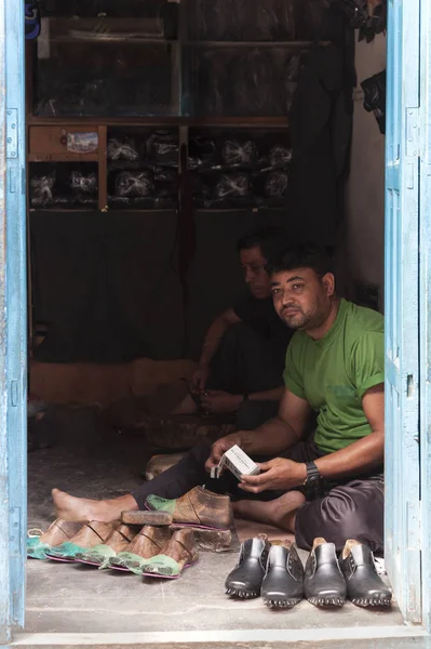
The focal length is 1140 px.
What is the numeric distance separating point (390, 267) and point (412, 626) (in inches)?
46.1

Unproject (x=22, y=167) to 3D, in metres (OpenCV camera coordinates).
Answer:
(-0.60, -0.49, 3.53)

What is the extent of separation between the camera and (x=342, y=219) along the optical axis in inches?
287

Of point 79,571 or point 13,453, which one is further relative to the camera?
point 79,571

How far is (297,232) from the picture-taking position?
7.11m

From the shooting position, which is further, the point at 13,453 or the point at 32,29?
the point at 32,29

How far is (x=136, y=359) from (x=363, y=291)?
1.78m

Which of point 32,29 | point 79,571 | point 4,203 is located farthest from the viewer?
point 32,29

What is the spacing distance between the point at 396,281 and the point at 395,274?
0.03 metres

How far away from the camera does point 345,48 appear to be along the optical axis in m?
6.95

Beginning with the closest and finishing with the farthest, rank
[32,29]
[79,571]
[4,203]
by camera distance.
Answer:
[4,203] < [79,571] < [32,29]

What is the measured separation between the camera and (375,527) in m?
4.40

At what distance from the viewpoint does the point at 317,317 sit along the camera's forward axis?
4836 mm

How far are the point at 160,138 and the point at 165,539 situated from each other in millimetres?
3908

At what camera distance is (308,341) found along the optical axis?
4.99 meters

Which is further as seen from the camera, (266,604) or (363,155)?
(363,155)

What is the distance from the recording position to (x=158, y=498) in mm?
4789

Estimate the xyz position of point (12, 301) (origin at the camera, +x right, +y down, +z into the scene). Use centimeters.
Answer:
(-63, -7, 354)

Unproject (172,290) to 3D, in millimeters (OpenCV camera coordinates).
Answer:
(-301, -237, 7953)

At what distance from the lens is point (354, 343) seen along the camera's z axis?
4.71 meters

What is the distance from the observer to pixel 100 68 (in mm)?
7633

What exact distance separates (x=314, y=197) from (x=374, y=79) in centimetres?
186

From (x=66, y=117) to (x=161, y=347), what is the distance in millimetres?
1680
